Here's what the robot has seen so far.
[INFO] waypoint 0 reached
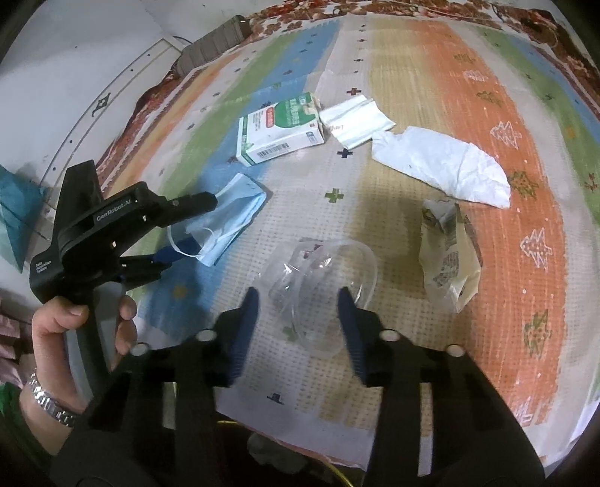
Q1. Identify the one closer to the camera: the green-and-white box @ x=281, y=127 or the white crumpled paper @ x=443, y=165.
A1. the white crumpled paper

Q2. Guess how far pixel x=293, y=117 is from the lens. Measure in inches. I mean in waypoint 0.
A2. about 9.0 in

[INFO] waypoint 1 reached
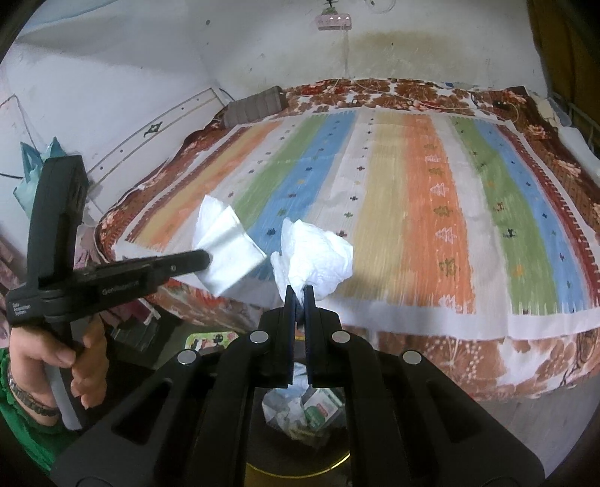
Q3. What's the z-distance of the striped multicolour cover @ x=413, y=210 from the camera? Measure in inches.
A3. about 15.8 in

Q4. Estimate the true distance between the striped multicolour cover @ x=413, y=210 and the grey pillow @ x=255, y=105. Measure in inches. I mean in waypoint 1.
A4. about 43.5 in

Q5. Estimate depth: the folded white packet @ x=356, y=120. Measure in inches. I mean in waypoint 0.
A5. about 8.7 in

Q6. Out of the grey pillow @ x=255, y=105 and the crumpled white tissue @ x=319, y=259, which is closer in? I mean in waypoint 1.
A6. the crumpled white tissue

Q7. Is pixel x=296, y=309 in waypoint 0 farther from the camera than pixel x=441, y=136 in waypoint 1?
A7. no

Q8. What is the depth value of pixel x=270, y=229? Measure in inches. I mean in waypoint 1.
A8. about 18.3 in

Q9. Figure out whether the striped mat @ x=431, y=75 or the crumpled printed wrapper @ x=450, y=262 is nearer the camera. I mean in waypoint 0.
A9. the crumpled printed wrapper

